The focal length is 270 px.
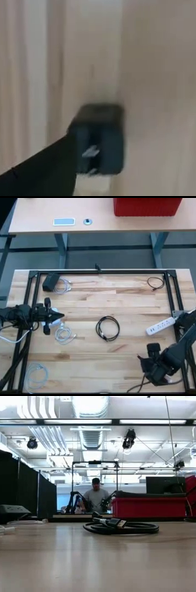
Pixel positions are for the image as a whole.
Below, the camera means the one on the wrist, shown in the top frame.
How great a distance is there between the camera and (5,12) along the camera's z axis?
0.584 feet

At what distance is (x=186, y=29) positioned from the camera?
0.544 ft

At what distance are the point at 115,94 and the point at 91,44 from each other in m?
0.04

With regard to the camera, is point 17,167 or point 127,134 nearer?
point 17,167

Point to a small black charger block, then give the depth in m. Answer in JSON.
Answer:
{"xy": [98, 150], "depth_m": 0.152}

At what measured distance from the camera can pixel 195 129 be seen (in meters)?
0.18

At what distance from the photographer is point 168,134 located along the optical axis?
0.607ft

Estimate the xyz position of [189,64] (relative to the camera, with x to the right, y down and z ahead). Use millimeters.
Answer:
(59, -21, 171)

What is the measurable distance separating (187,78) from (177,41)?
2.4 centimetres

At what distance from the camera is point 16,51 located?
18.4cm

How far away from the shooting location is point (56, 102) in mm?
190

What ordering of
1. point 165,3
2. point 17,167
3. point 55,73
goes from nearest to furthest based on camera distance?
1. point 17,167
2. point 165,3
3. point 55,73

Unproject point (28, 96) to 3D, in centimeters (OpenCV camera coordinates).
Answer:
(-4.6, -0.1, 19.1)

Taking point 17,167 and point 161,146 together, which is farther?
point 161,146

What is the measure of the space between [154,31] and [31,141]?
113 millimetres

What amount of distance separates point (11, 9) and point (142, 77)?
0.09 meters

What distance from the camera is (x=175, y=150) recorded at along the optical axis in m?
0.19

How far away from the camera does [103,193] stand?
8.02 inches
